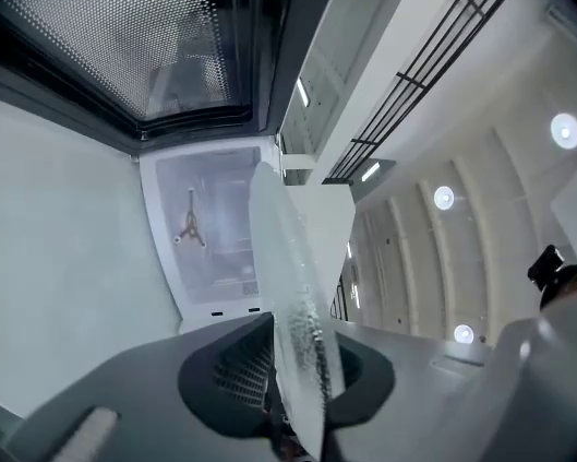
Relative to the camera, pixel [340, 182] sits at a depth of 13.8 feet.
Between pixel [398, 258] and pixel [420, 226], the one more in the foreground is pixel [420, 226].
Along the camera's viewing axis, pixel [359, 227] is 18.2 feet out.
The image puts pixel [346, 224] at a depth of 12.4 feet.
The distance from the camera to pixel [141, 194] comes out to 0.7 feet.
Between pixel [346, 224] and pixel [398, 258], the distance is 7.6 feet.
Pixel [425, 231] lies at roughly 11.9 feet from the camera.
